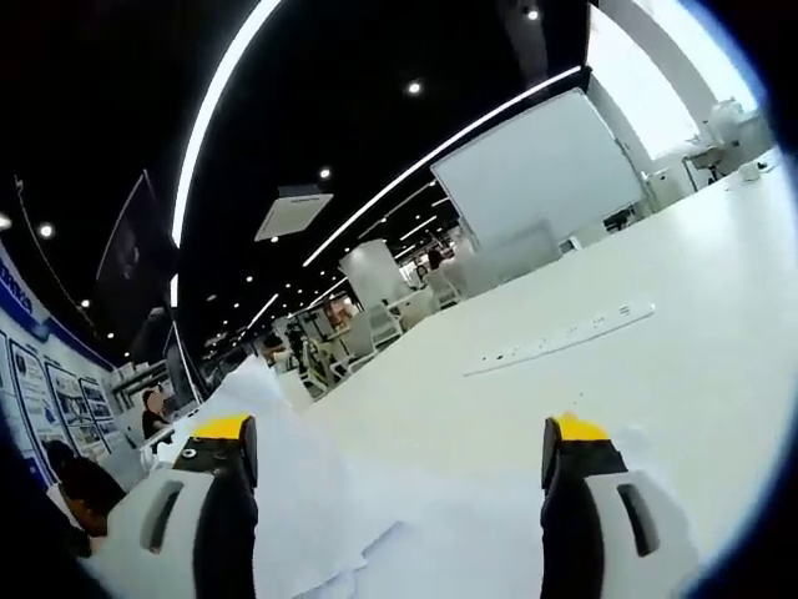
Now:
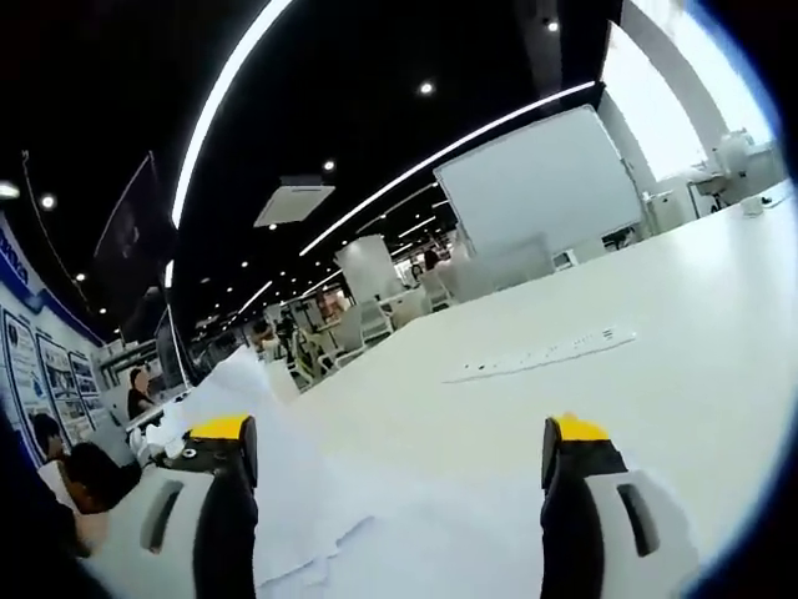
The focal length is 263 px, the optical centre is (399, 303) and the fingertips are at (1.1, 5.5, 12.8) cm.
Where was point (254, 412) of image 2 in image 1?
[257, 414]
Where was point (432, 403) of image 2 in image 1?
[450, 399]
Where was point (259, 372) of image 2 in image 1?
[271, 382]
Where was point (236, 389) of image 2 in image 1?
[245, 399]
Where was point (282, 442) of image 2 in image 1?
[296, 450]
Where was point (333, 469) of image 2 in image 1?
[351, 475]
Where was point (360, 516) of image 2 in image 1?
[383, 521]
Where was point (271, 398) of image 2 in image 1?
[283, 406]
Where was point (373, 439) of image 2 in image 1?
[391, 442]
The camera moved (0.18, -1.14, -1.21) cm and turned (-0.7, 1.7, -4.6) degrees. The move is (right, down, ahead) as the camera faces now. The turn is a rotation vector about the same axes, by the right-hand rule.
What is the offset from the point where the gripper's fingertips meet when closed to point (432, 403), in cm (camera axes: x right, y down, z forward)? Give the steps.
Same point in image 1: (450, 399)
Lens distortion: small
Corrected for the turn = (450, 399) rotated by (0.7, -1.7, 4.6) degrees = (434, 398)
Parallax in y = 398 - 403 = -5 px, too small to triangulate
Estimated depth ≈ 34.9 cm
Right of the camera ≈ 4.6 cm
Down from the camera ≈ 14.1 cm
From the fingertips = (right, down, depth) - fingertips = (4.6, 14.1, 34.9) - (1.1, 5.5, 12.8) = (3.5, 8.6, 22.1) cm
Between the fingers? no
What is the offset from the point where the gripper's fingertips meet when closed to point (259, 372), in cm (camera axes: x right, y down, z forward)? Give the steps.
Same point in image 1: (271, 382)
Lens distortion: too large to triangulate
Estimated depth ≈ 29.1 cm
Right of the camera ≈ -17.6 cm
Down from the camera ≈ 8.8 cm
From the fingertips = (right, down, depth) - fingertips = (-17.6, 8.8, 29.1) - (1.1, 5.5, 12.8) = (-18.7, 3.3, 16.3) cm
Between the fingers? no
